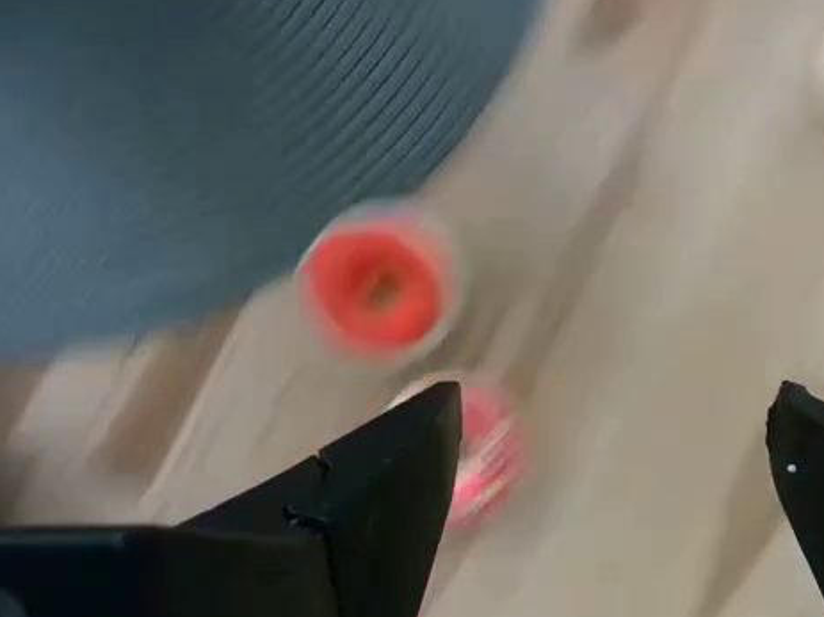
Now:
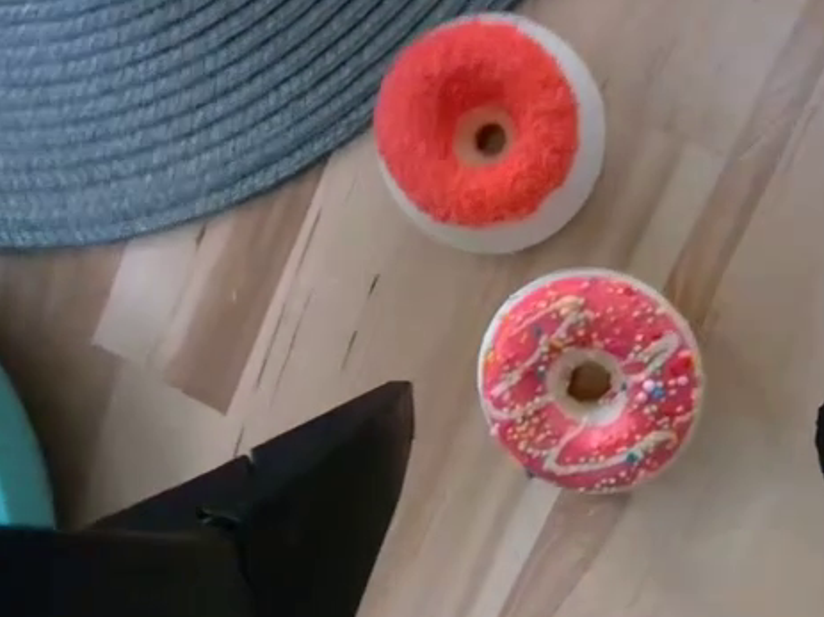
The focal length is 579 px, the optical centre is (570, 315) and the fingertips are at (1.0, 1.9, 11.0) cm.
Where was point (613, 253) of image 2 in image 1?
[464, 363]
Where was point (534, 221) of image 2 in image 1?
[416, 347]
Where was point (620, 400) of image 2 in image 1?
[472, 464]
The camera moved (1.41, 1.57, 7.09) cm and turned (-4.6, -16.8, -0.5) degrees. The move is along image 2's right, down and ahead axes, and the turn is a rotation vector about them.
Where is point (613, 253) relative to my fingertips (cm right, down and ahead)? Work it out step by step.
Match in image 1: (464, 363)
Lens distortion: small
Corrected for the turn = (464, 363) rotated by (4.6, 16.8, 0.5) degrees = (635, 316)
Disparity in y = 316 - 253 = 63 px
Pixels from centre = 316 - 315 = 1 px
Depth = (focal length * move down - pixels from centre * move ahead) / disparity = (579 * 1.57 - 1 * 7.09) / 63 = (909.03 - 7.09) / 63 = 901.94 / 63 = 14.3 cm
Right of the camera = (x - centre x) * depth / focal length = (613 - 570) * 14.3 / 579 = 1.1 cm
Down from the camera = (y - centre y) * depth / focal length = (253 - 315) * 14.3 / 579 = -1.5 cm
Offset = (right, down, depth) - fingertips = (1.1, -1.5, 14.3) - (1.0, 1.9, 11.0) = (0.1, -3.4, 3.3) cm
Between the fingers? no
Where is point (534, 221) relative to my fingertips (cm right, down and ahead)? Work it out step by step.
Match in image 1: (416, 347)
Lens distortion: small
Corrected for the turn = (416, 347) rotated by (4.6, 16.8, 0.5) degrees = (589, 299)
Disparity in y = 299 - 221 = 78 px
Pixels from centre = 299 - 315 = -16 px
Depth = (focal length * move down - pixels from centre * move ahead) / disparity = (579 * 1.57 - (-16) * 7.09) / 78 = (909.03 - (-113.44)) / 78 = 1022.47 / 78 = 13.1 cm
Right of the camera = (x - centre x) * depth / focal length = (534 - 570) * 13.1 / 579 = -0.8 cm
Down from the camera = (y - centre y) * depth / focal length = (221 - 315) * 13.1 / 579 = -2.1 cm
Offset = (right, down, depth) - fingertips = (-0.8, -2.1, 13.1) - (1.0, 1.9, 11.0) = (-1.8, -4.0, 2.1) cm
Between the fingers? no
